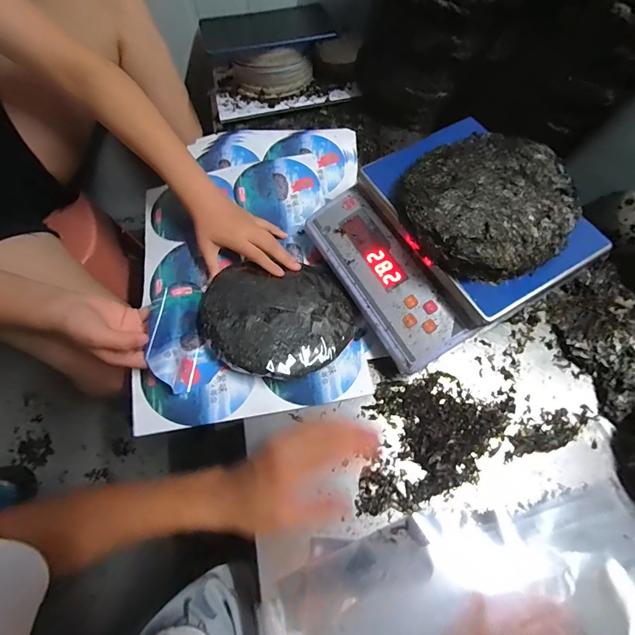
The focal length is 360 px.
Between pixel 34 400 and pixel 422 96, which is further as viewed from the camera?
pixel 34 400

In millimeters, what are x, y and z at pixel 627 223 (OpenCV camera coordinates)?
(530, -161, 611)

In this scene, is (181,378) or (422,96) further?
(422,96)

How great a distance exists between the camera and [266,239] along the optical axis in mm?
533

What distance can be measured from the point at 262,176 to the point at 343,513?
0.55 metres

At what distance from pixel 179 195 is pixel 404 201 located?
336 mm

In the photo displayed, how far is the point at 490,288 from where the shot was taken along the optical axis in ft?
1.43

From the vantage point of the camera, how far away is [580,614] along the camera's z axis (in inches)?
15.42

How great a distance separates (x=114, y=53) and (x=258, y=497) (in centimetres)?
73.9

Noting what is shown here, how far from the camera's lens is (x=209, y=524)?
332mm

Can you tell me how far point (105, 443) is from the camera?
1.06 m

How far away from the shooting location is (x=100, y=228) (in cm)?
78.0

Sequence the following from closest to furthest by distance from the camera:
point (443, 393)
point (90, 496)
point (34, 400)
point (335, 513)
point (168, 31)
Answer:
point (90, 496) < point (335, 513) < point (443, 393) < point (168, 31) < point (34, 400)

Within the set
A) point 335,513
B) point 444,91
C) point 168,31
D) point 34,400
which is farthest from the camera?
point 34,400

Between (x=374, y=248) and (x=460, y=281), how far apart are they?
0.422 ft

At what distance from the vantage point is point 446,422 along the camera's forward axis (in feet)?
1.53

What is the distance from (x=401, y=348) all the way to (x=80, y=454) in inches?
42.20

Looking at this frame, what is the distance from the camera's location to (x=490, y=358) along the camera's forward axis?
0.51m

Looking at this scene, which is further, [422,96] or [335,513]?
[422,96]

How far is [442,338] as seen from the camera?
1.478 ft

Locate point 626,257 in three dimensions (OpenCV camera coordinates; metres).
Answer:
(0.516, -0.100, 0.598)

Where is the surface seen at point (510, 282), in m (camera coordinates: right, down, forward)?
(0.233, -0.042, 0.433)

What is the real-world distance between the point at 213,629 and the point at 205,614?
20 mm
